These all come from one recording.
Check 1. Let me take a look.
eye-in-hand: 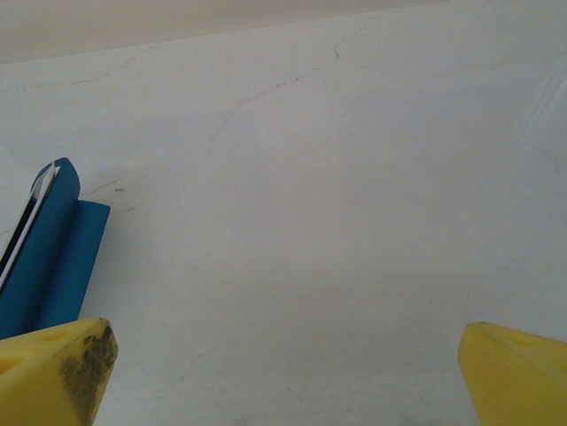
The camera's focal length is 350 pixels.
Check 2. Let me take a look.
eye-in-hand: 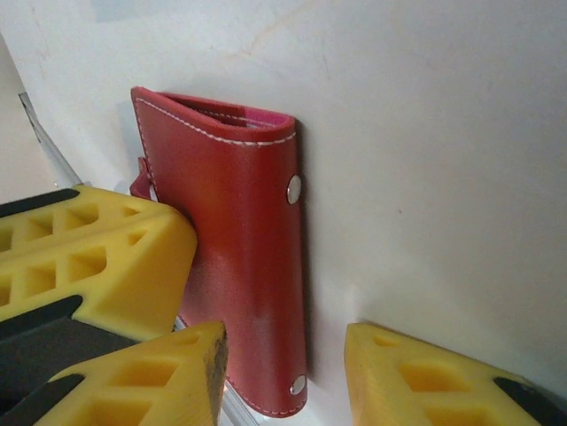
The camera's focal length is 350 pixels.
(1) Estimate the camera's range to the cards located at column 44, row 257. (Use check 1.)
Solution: 18.1 centimetres
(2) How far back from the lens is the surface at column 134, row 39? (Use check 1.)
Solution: 41.0 centimetres
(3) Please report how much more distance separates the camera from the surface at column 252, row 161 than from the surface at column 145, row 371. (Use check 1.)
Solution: 8.0 centimetres
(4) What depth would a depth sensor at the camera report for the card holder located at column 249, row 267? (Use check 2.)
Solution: 9.1 centimetres
